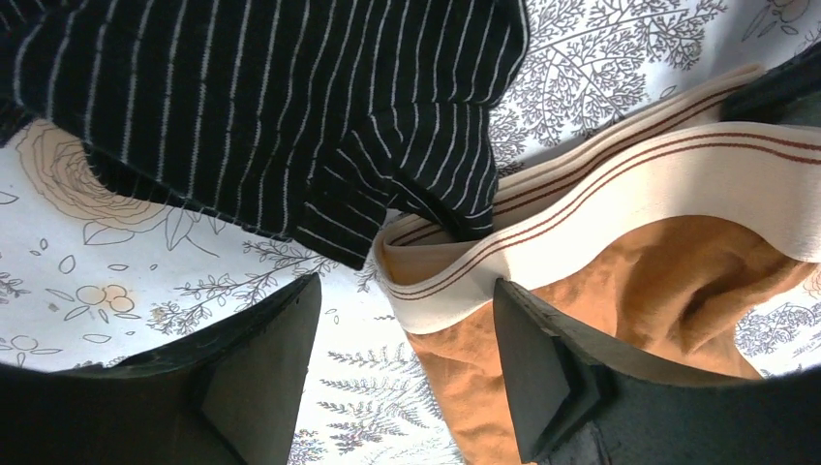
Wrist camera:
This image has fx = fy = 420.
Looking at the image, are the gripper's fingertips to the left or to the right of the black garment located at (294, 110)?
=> right
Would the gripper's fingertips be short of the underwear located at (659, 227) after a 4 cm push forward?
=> no
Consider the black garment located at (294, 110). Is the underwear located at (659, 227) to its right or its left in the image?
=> right
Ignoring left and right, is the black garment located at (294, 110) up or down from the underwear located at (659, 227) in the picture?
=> up
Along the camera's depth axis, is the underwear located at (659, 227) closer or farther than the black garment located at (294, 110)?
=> farther
